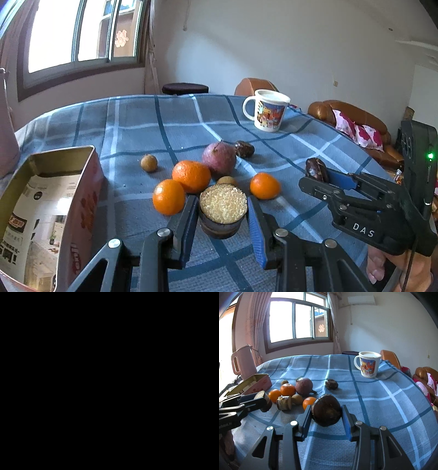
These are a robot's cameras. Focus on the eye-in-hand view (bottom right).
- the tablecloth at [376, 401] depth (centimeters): 19
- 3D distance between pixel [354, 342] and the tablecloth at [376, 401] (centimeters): 248
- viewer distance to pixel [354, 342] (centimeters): 216
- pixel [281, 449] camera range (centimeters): 10
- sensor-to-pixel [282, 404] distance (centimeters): 17
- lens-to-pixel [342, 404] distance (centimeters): 20
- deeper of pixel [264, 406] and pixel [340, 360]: pixel [340, 360]
